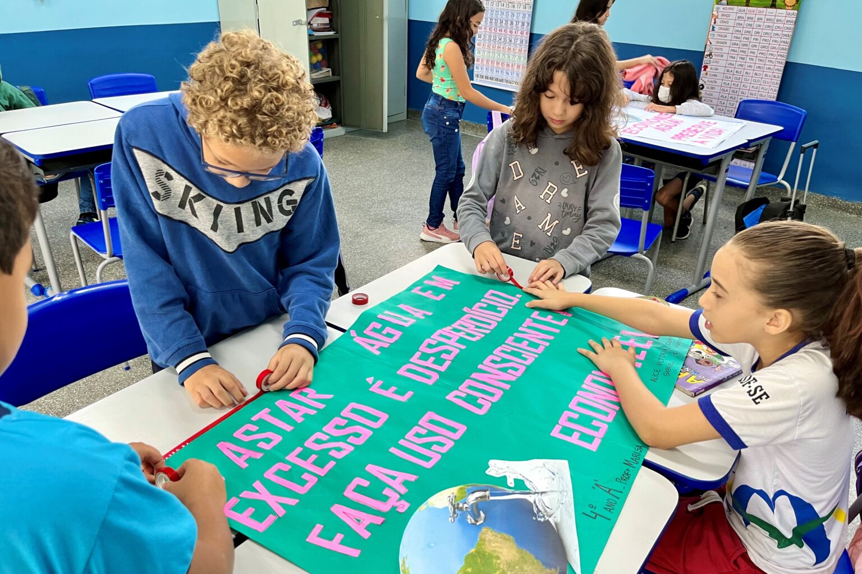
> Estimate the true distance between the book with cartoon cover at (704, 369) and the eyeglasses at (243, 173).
0.94 m
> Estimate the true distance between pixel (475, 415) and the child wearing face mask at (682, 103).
3.00 m
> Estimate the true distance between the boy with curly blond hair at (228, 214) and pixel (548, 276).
0.72 m
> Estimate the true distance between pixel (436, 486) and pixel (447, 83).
2.71 m
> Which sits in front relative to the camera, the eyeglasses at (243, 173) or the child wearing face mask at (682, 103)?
the eyeglasses
